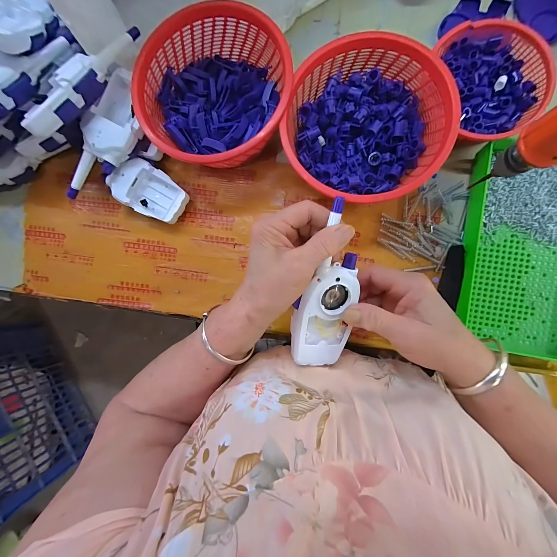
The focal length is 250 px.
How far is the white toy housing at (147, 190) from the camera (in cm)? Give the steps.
Opposite edges: (114, 170), (182, 214)
Physical size ≈ 11.1 cm
Size in the image = √((182 − 114)² + (214 − 170)²) = 81 px
Depth = focal length × physical size ÷ size in the image = 250 × 11.1 ÷ 81 = 34.3 cm
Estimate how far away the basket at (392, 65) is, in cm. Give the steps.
Opposite edges: (280, 120), (460, 119)
Physical size ≈ 21.5 cm
Size in the image = √((460 − 280)² + (120 − 119)²) = 180 px
Depth = focal length × physical size ÷ size in the image = 250 × 21.5 ÷ 180 = 29.9 cm
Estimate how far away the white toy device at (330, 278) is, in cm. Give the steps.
Opposite edges: (343, 197), (299, 365)
Physical size ≈ 16.7 cm
Size in the image = √((343 − 299)² + (365 − 197)²) = 174 px
Depth = focal length × physical size ÷ size in the image = 250 × 16.7 ÷ 174 = 24.0 cm
